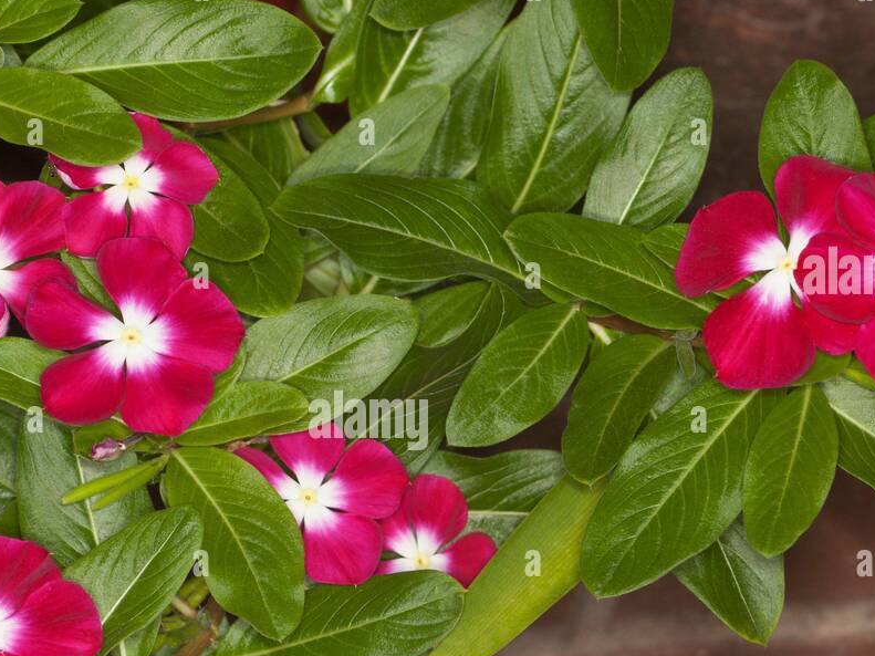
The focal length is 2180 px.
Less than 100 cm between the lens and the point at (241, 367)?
yes
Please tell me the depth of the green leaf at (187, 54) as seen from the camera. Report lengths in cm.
The camera is 45.7 cm from the green leaf at (187, 54).
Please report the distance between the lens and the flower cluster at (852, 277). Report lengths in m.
It's 0.449 m away.
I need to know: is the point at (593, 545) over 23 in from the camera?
no
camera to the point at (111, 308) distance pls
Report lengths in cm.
Roughly 46.3 cm from the viewpoint.
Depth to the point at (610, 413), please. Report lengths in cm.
Somewhere near 46.5 cm.
